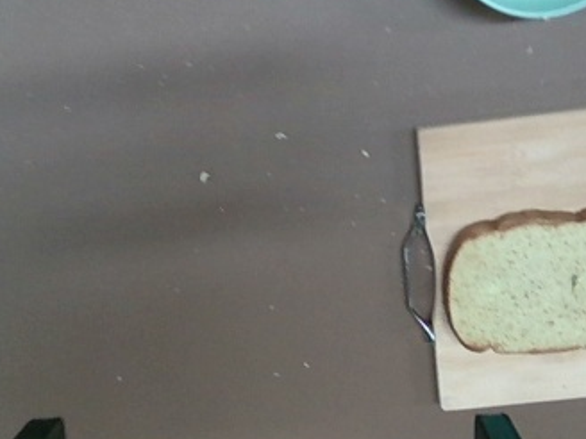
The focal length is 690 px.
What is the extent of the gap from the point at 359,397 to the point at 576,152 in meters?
0.263

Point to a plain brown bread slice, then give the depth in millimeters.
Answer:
[545, 277], 526 millimeters

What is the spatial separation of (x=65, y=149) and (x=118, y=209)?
0.199 feet

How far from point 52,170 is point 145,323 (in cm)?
14.3

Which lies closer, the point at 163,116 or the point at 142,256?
the point at 163,116

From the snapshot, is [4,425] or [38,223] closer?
[38,223]

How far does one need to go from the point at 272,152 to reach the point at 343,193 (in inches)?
2.46

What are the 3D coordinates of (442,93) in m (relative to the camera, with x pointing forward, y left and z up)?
(0.495, -0.109, 0.092)

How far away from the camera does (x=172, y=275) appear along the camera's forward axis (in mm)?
555

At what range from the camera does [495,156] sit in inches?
19.54

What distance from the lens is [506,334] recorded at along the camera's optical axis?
1.783 feet

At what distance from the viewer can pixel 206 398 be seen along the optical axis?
59.1 cm

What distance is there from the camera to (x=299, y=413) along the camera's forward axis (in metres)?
0.591

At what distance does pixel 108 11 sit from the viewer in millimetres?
488

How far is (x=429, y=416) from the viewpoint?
585 mm

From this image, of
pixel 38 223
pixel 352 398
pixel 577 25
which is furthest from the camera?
pixel 352 398

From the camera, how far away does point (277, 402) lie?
0.589 meters

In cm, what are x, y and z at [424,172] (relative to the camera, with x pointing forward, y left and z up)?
(50.3, -9.6, 3.5)
